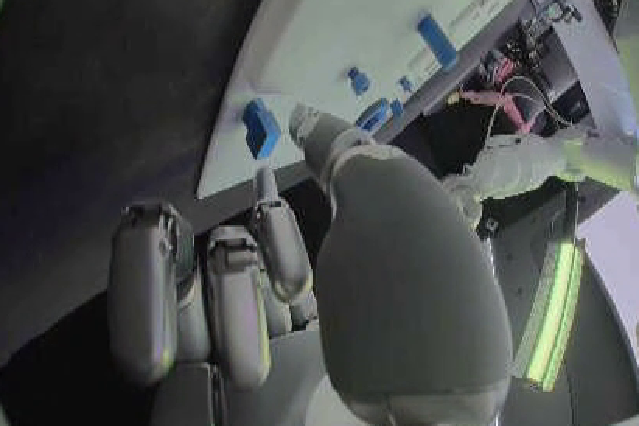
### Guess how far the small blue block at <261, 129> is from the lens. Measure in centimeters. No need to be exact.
12 cm.

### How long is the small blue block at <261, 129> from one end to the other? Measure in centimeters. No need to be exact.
3 cm.

